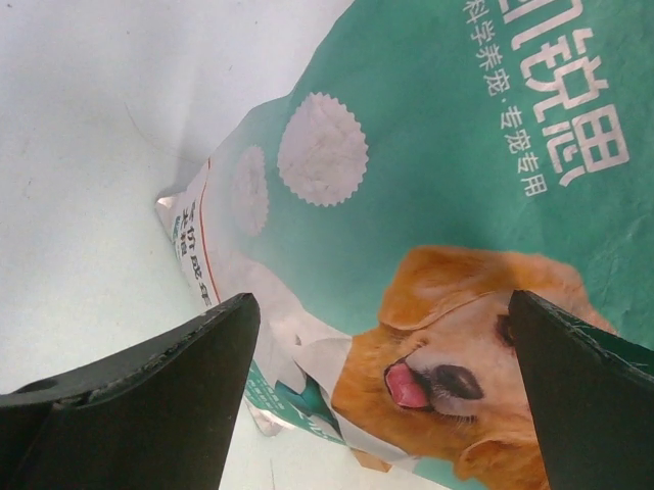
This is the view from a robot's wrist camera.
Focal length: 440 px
lateral offset of the green-white food bag near (577, 132) from the gripper fingers, in cm?
Right by 5.9 cm.

How far must the end effector move forward until its tips are level with the green-white food bag near (577, 132), in cm?
About 3.0 cm.

